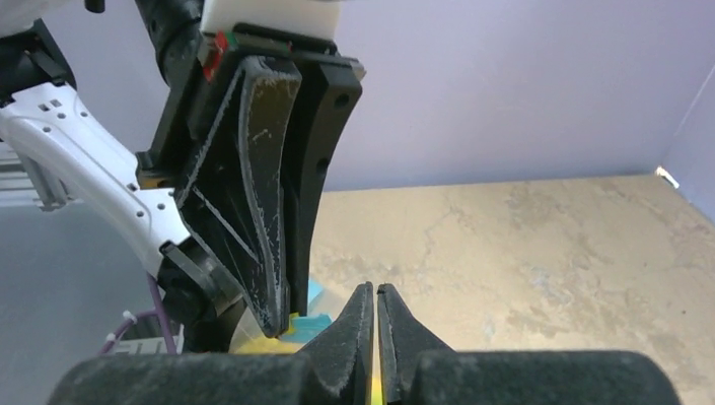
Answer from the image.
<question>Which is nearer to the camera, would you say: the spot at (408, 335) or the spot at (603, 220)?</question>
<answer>The spot at (408, 335)</answer>
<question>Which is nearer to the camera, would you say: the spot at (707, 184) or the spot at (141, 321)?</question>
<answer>The spot at (141, 321)</answer>
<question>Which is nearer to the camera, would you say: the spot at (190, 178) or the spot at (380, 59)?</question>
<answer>The spot at (190, 178)</answer>
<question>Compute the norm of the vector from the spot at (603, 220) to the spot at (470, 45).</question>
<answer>About 34.6 cm</answer>
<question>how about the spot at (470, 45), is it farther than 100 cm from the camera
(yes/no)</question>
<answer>No</answer>
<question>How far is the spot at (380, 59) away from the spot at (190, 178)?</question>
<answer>About 47.5 cm</answer>
